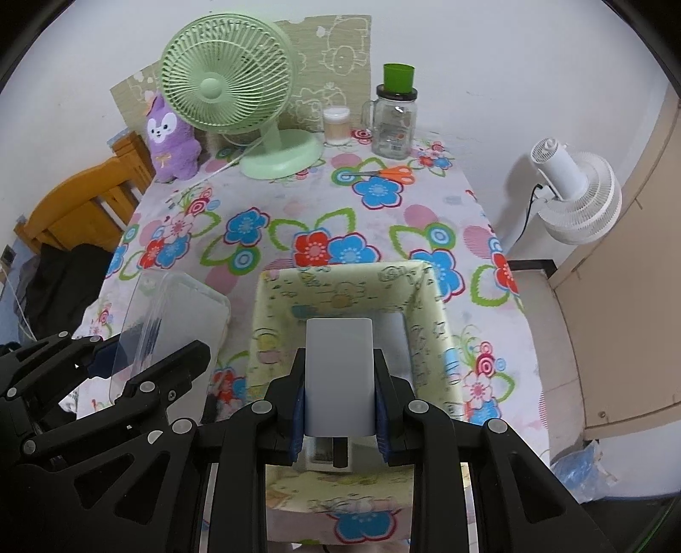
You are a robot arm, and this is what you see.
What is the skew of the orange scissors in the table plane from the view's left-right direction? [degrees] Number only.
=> 6
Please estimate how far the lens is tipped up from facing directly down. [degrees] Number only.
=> 32
